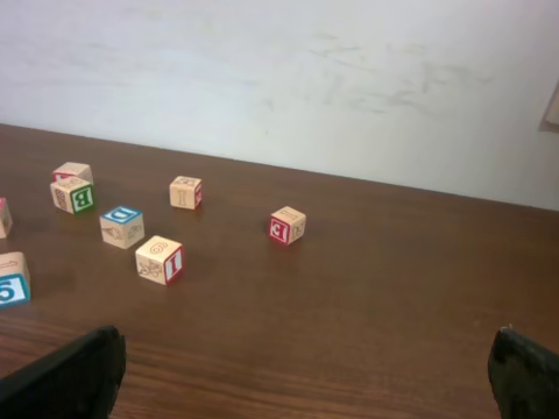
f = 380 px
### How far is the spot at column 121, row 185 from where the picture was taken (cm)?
approximately 51.7 cm

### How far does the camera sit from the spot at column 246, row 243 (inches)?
approximately 16.9 in

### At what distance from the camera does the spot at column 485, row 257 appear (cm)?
approximately 45.9 cm

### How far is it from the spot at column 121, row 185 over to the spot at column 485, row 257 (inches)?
approximately 18.9 in

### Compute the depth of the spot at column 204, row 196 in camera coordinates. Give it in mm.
approximately 519 mm

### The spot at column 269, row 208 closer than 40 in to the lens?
yes

